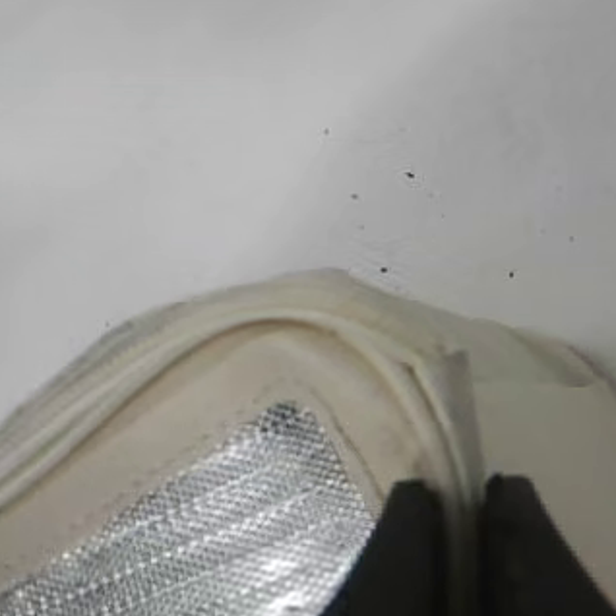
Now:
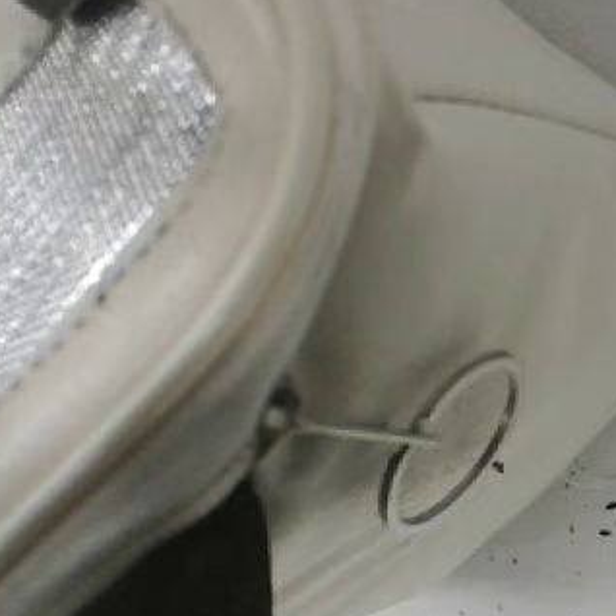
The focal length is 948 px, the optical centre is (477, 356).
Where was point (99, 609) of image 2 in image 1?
on the gripper
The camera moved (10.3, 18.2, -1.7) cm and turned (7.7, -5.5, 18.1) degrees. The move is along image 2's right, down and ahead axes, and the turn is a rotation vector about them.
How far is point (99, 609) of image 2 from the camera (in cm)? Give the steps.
Match in image 1: it moves with the camera, so can't triangulate
Depth ≈ 8.8 cm
